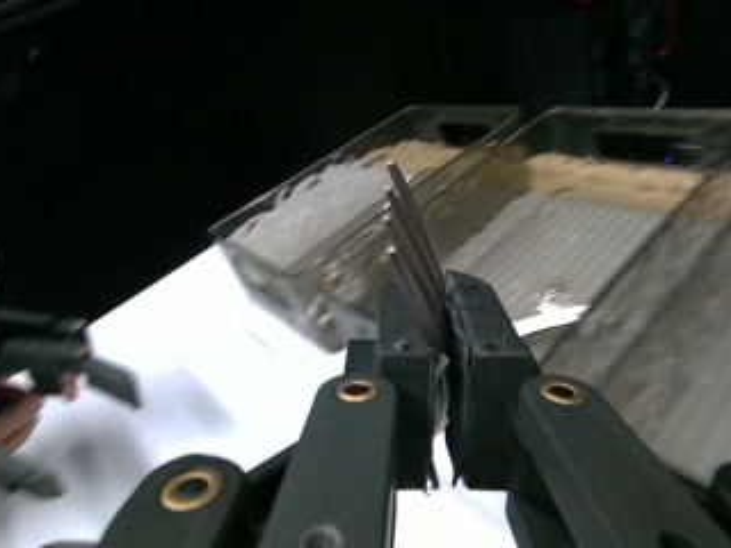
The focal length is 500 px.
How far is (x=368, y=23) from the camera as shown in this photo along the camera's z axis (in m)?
1.271

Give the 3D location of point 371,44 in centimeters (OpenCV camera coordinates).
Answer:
(1.6, -59.8, 129.0)

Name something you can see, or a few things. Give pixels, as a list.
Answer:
- fork [412,236]

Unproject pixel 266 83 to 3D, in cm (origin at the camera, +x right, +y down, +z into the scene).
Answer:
(-22.6, -43.7, 114.1)

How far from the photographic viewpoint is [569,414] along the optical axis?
0.065 metres

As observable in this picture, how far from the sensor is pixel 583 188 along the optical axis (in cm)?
41.9

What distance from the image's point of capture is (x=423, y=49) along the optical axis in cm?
139.6

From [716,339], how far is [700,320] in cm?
4.1

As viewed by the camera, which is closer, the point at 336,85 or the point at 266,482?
the point at 266,482

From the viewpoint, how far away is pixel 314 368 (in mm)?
370

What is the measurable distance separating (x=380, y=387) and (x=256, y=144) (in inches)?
45.74

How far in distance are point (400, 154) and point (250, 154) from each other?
0.685 meters

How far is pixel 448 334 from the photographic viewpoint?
9.2 centimetres

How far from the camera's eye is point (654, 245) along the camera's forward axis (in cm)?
24.1

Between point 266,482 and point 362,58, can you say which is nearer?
point 266,482

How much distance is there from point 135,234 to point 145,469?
0.794m

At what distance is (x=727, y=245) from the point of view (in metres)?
0.236

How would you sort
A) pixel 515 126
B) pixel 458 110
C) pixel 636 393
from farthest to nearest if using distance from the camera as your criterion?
1. pixel 458 110
2. pixel 515 126
3. pixel 636 393
